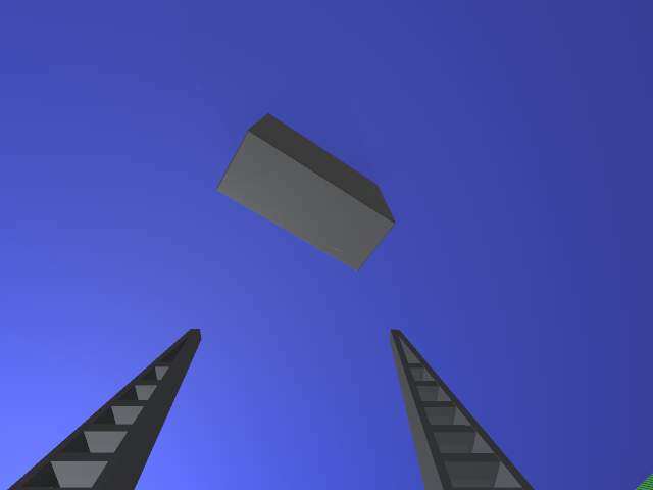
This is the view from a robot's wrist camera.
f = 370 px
Judging by eye, the spot at (626, 130) is 31 cm from the camera.
In this image, the depth of the box seen at (307, 192) is roughly 24 cm.
Behind the spot at (210, 20), at a greater camera distance, sits the spot at (105, 316), by 11 cm.
Measured from the camera, the closer of the spot at (39, 103) and the spot at (506, 446) is the spot at (39, 103).
